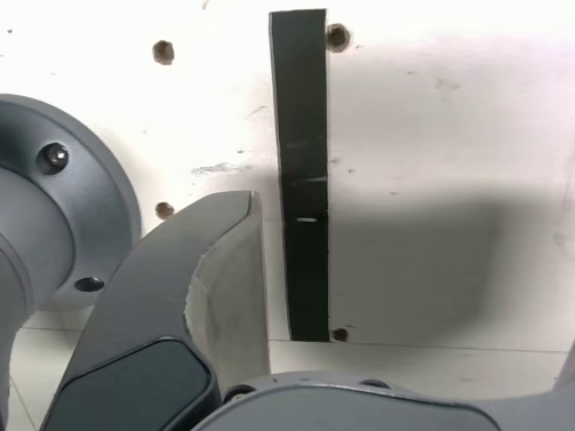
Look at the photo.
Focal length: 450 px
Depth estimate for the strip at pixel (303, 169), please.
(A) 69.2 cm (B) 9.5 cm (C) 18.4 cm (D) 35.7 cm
C
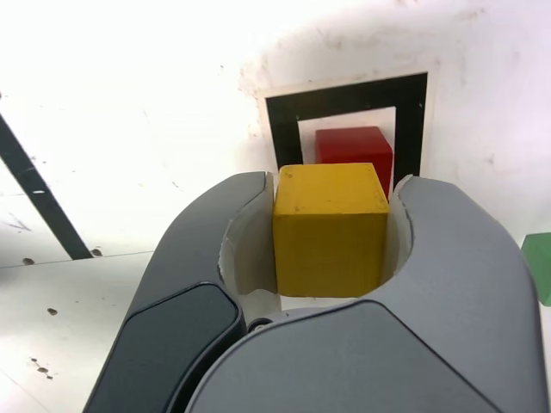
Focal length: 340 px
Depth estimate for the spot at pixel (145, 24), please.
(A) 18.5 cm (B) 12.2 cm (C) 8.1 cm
A
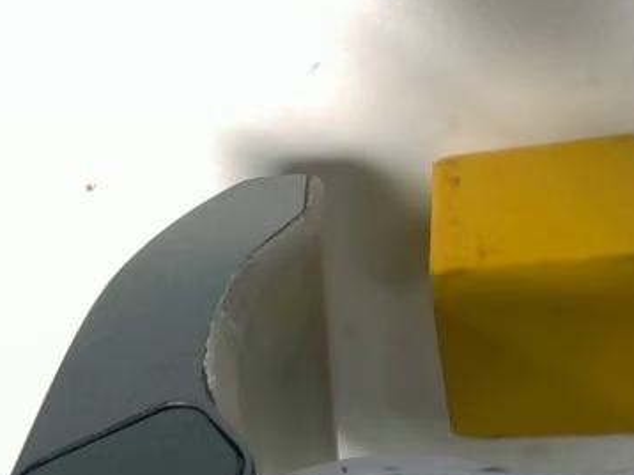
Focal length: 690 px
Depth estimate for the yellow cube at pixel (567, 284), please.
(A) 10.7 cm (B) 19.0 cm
A
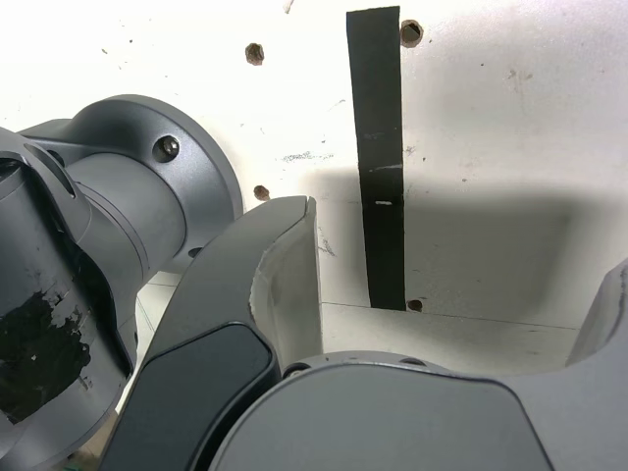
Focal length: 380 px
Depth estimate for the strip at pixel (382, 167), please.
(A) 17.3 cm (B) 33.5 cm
A
